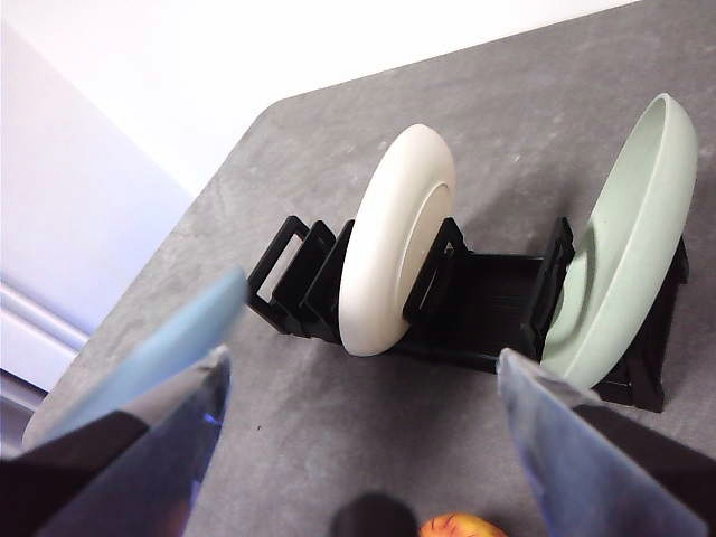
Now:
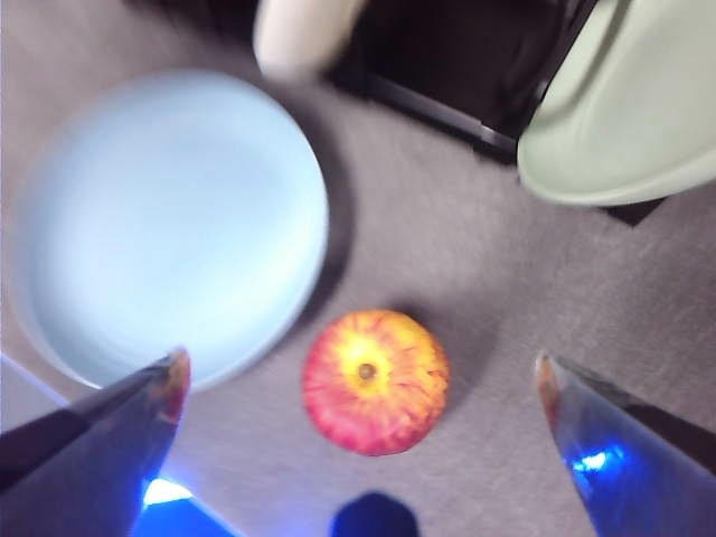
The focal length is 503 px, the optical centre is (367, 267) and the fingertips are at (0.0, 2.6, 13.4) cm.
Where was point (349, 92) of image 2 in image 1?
[421, 360]
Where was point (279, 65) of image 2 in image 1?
[357, 355]
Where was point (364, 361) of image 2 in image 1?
out of view
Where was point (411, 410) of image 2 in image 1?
out of view
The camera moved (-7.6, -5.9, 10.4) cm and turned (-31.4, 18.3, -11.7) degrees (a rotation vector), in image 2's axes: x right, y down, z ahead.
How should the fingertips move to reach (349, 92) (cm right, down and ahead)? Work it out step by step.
Match in image 1: (421, 360)
Lens distortion: small
Corrected for the turn = (421, 360) rotated by (31.4, -18.3, 11.7) degrees = (263, 65)
Parallax in x = 263 - 349 = -86 px
Pixels from centre = 263 - 367 = -104 px
Depth = (focal length * move right - pixels from centre * move ahead) / parallax = (503 * (-7.6) - (-104) * 10.4) / (-86) = (-3822.8 - (-1081.6)) / (-86) = -2741.2 / (-86) = 31.9 cm
Right of the camera = (x - centre x) * depth / focal length = (349 - 367) * 31.9 / 503 = -1.1 cm
Down from the camera = (y - centre y) * depth / focal length = (92 - 267) * 31.9 / 503 = -11.1 cm
Offset = (right, down, depth) - fingertips = (-1.1, -11.1, 31.9) - (0.0, 2.6, 13.4) = (-1.1, -13.7, 18.5) cm
Would closing now pinch that exact spot? no
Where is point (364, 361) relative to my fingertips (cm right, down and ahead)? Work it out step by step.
Match in image 1: out of view, so can't triangulate
Estimated depth ~ 22.9 cm
Right of the camera = (x - centre x) * depth / focal length = (364 - 367) * 22.9 / 503 = -0.1 cm
Down from the camera = (y - centre y) * depth / focal length = (361 - 267) * 22.9 / 503 = 4.3 cm
Offset = (right, down, depth) - fingertips = (-0.1, 4.3, 22.9) - (0.0, 2.6, 13.4) = (-0.1, 1.7, 9.5) cm
Would closing now pinch that exact spot? no
